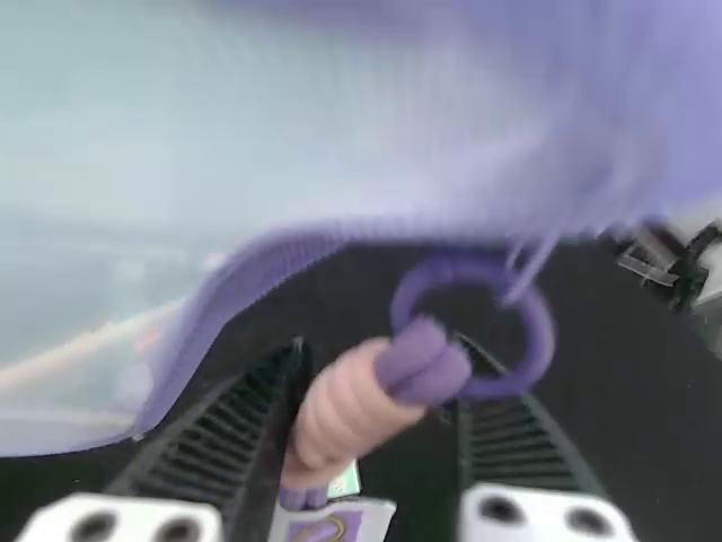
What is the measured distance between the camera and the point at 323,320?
0.32 m

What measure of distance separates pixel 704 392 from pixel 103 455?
426mm

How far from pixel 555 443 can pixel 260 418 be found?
5.5cm

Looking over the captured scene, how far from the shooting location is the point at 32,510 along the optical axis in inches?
8.94

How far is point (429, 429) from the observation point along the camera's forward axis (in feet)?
1.01

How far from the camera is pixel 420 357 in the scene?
0.10 m

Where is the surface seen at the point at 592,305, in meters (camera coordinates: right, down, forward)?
(0.189, 0.031, 0.407)

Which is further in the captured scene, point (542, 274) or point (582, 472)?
point (542, 274)

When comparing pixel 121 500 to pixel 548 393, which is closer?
pixel 121 500

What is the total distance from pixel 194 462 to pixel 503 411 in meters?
0.06

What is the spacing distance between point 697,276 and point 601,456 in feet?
4.20

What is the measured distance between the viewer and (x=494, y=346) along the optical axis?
0.36 m

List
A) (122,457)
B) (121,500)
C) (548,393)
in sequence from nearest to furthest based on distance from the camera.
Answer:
(121,500)
(122,457)
(548,393)

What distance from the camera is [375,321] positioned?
33.4cm

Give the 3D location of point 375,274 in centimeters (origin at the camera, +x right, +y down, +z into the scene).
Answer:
(1.4, 0.6, 35.1)

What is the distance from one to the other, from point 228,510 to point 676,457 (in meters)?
0.39

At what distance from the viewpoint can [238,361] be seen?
0.29 meters

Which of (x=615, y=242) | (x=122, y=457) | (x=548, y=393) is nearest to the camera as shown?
(x=122, y=457)

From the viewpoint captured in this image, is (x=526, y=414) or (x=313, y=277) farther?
(x=313, y=277)

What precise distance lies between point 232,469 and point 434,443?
0.784 ft

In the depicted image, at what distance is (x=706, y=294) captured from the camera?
1.30 m

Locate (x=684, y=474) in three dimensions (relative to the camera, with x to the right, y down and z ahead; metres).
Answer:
(0.231, 0.146, 0.359)

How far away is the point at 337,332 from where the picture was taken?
1.054ft
